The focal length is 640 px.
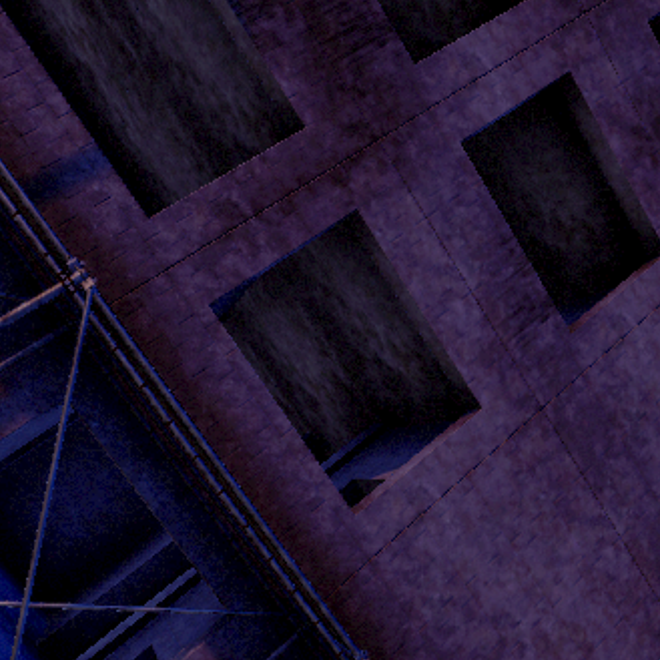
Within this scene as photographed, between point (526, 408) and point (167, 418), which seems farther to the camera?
point (526, 408)

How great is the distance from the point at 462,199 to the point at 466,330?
1.68 meters

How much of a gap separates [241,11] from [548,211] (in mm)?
6346

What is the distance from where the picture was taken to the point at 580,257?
11788mm

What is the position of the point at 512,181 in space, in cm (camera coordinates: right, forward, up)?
(325, 1217, 251)

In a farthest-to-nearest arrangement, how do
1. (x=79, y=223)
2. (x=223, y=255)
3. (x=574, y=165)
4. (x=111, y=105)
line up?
(x=111, y=105)
(x=574, y=165)
(x=223, y=255)
(x=79, y=223)

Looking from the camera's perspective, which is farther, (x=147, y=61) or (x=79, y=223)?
(x=147, y=61)

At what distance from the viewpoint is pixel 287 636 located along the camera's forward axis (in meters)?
6.70

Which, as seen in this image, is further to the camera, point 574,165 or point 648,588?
point 574,165

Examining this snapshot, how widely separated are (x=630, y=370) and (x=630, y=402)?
46 centimetres

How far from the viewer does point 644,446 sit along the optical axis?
357 inches

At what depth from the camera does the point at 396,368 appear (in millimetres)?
10455

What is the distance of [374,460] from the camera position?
10.5 m

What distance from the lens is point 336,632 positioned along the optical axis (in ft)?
18.8

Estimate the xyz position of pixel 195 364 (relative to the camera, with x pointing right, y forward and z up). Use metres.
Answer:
(-1.46, 6.98, -0.41)

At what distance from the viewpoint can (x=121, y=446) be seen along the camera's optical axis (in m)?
6.51

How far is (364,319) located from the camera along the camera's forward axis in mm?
10438

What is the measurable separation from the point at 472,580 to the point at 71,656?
9.70 m

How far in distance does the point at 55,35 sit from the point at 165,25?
5215 mm

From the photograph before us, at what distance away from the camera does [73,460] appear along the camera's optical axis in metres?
17.2

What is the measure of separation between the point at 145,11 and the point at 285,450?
24.2ft

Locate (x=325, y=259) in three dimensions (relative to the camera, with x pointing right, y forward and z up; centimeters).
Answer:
(-6, 1038, 100)

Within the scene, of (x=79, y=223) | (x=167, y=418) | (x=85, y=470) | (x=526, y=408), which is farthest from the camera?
(x=85, y=470)
